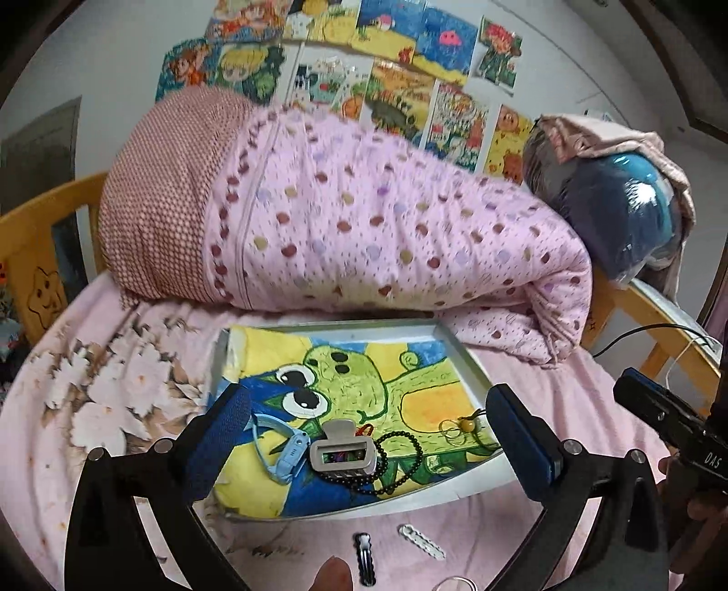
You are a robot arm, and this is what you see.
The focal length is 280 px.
From the camera, how far is point x=478, y=375? No need to be exact.
38 centimetres
From the camera, how far is point x=468, y=304? No need to be exact.
49 centimetres
From the camera, how far is point x=361, y=151? No need to be exact.
40 centimetres
From the camera, how far is point x=208, y=336? No need to be exact.
36 centimetres
From the camera, how far is point x=143, y=351? No need to be exact.
30 centimetres
From the camera, how far is point x=143, y=344? No need to be exact.
31 centimetres
In three-dimensional space, how far apart are point x=361, y=151 and point x=208, y=336? No need to be exact.
37 centimetres
